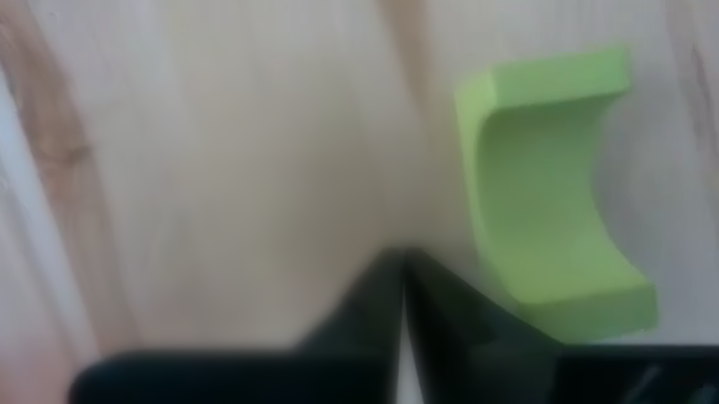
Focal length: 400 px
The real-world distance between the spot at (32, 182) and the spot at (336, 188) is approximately 8.4 cm.
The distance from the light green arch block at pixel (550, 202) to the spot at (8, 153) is 14.3 cm.
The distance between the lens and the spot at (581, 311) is 8.3 cm.
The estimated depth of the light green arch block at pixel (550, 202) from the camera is 9.4 cm.
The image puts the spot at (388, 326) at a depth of 6.4 cm.
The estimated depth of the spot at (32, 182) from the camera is 11.1 cm.
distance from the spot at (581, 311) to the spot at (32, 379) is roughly 14.7 cm
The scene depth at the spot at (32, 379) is 11.7 cm.
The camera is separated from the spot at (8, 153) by 11.0 cm.
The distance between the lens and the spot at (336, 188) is 11.1 cm.
